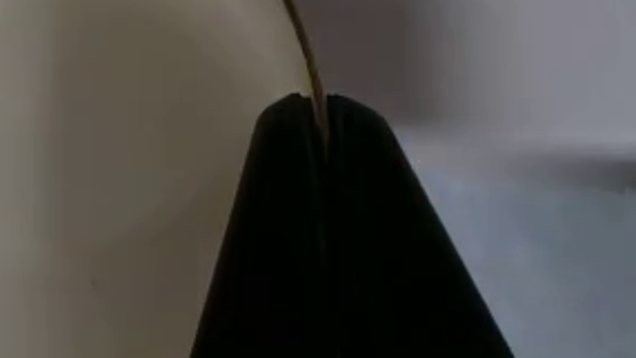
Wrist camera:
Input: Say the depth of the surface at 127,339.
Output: about 17.1 centimetres
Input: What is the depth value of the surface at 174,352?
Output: about 16.8 centimetres
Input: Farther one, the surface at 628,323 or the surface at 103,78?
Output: the surface at 628,323
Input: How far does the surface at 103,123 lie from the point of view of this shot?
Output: about 16.8 centimetres
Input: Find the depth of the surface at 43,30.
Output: about 16.6 centimetres
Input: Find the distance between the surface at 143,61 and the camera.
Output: about 16.4 centimetres
